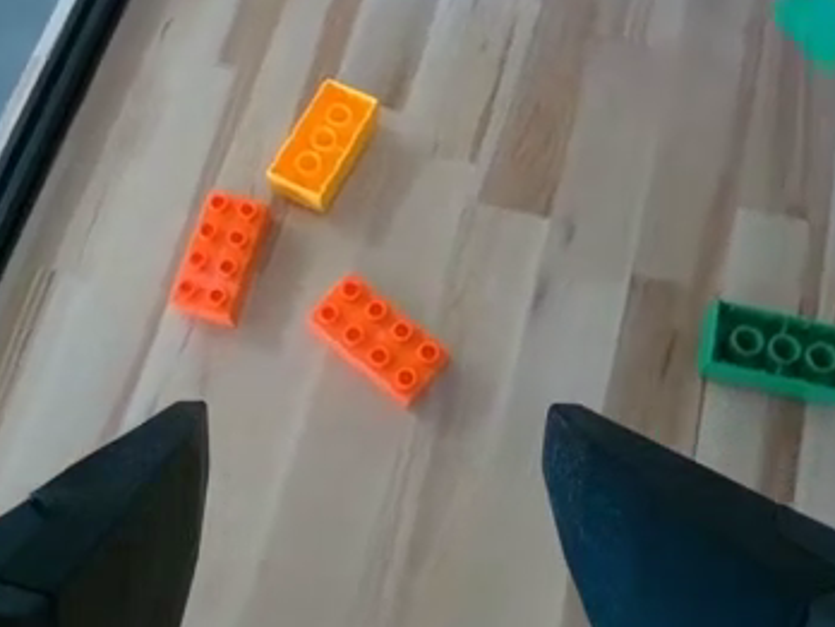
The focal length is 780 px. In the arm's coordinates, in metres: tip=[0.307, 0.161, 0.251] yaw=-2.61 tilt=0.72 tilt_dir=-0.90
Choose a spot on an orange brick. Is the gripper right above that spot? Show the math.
Orange brick: at (209, 287)
Going straight down, the gripper lands at: (418, 556)
Offset right in the image ~ -0.097 m
Offset up in the image ~ 0.128 m
Image right, in the arm's axes = (cos(yaw), sin(yaw)) = (cos(-2.61), sin(-2.61)) = (-0.862, -0.507)
Image up, in the arm's axes = (-sin(yaw), cos(yaw)) = (0.507, -0.862)
Move = offset right * image right + offset up * image up = -0.097 * (-0.862, -0.507) + 0.128 * (0.507, -0.862) = (0.149, -0.061) m
Target = tip + move = (0.307, 0.161) + (0.149, -0.061) = (0.456, 0.100) m
Distance to move = sqrt(0.149**2 + (-0.061)**2) = 0.161 m
Lined up (within 0.02 m)? 0.161 >= 0.02, so no
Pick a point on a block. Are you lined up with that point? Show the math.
Block: at (322, 147)
Going straight down, the gripper lands at: (418, 556)
Offset right in the image ~ -0.040 m
Offset up in the image ~ 0.204 m
Image right, in the arm's axes = (cos(yaw), sin(yaw)) = (cos(-2.61), sin(-2.61)) = (-0.862, -0.507)
Image up, in the arm's axes = (-sin(yaw), cos(yaw)) = (0.507, -0.862)
Move = offset right * image right + offset up * image up = -0.040 * (-0.862, -0.507) + 0.204 * (0.507, -0.862) = (0.138, -0.156) m
Target = tip + move = (0.307, 0.161) + (0.138, -0.156) = (0.445, 0.005) m
Distance to move = sqrt(0.138**2 + (-0.156)**2) = 0.208 m
Lined up (within 0.02 m)? 0.208 >= 0.02, so no
